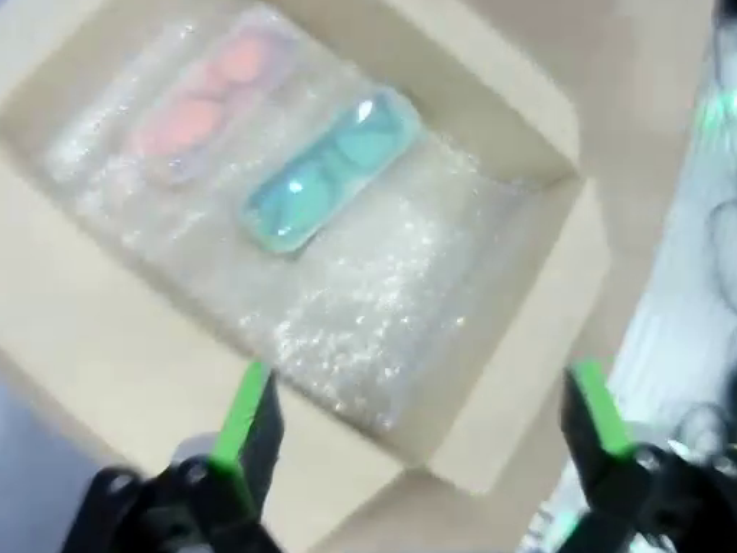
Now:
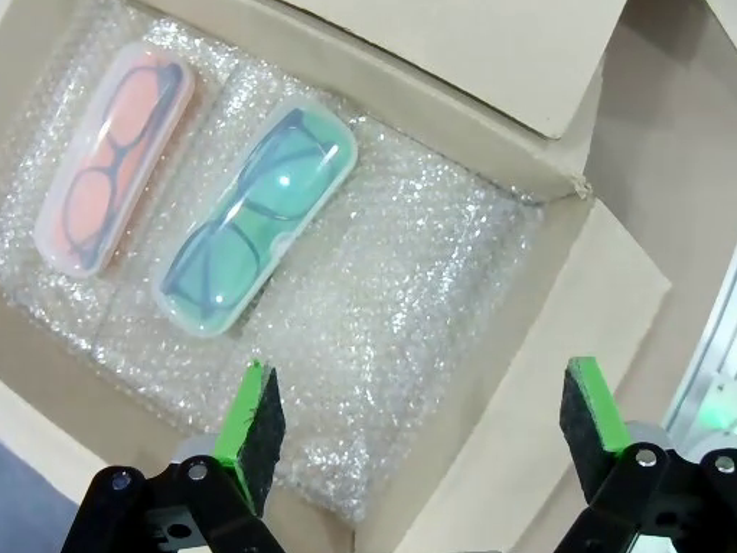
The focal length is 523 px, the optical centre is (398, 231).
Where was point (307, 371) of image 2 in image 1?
[353, 295]
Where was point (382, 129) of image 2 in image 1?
[430, 127]
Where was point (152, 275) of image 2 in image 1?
[233, 193]
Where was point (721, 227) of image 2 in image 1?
[641, 245]
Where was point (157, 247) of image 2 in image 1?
[243, 172]
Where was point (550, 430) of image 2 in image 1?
[555, 333]
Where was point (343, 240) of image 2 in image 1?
[396, 197]
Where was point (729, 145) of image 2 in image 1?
[648, 191]
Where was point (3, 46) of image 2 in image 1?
out of view
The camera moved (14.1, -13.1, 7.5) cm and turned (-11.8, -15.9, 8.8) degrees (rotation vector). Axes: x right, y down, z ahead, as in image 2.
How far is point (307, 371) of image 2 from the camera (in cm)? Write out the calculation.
Same point in image 1: (353, 295)
Lens distortion: small
With the camera's turn undone = (353, 295) rotated by (11.8, 15.9, -8.8) degrees = (501, 182)
Disparity in x = 501 - 307 = 194 px
Pixels from centre = 501 - 398 = 103 px
Depth = (focal length × move right - pixels from centre × move ahead) / disparity = (523 × 14.1 - 103 × 7.5) / 194 = (7374.3 - 772.5) / 194 = 6601.8 / 194 = 34.0 cm
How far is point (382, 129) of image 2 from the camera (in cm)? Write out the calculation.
Same point in image 1: (430, 127)
Lens distortion: small
With the camera's turn undone = (430, 127) rotated by (11.8, 15.9, -8.8) degrees = (562, -18)
Disparity in x = 562 - 382 = 180 px
Pixels from centre = 562 - 398 = 164 px
Depth = (focal length × move right - pixels from centre × move ahead) / disparity = (523 × 14.1 - 164 × 7.5) / 180 = (7374.3 - 1230) / 180 = 6144.3 / 180 = 34.1 cm
